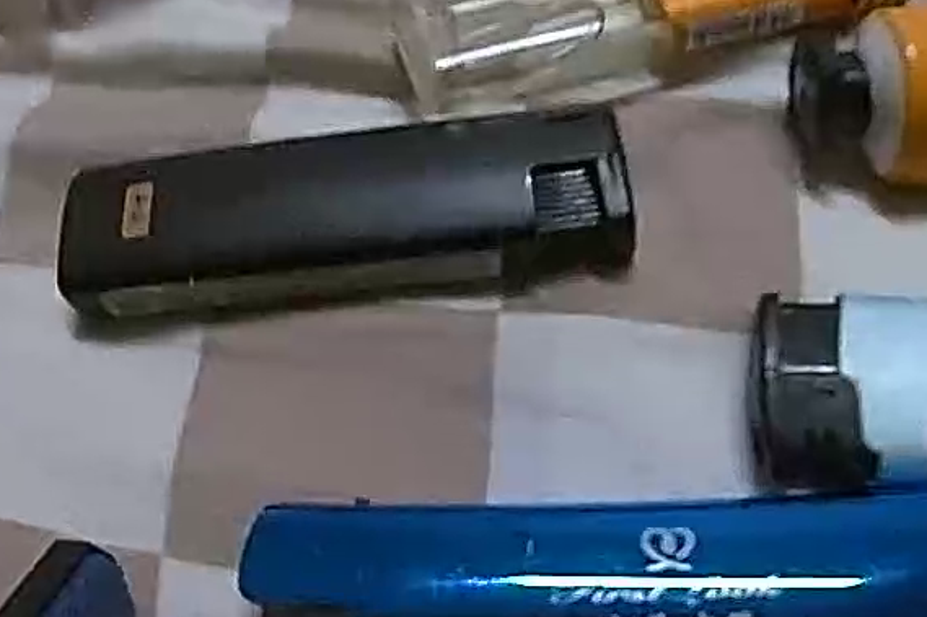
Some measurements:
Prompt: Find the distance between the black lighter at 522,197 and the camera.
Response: approx. 12.7 cm

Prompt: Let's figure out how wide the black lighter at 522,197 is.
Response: approx. 2.2 cm

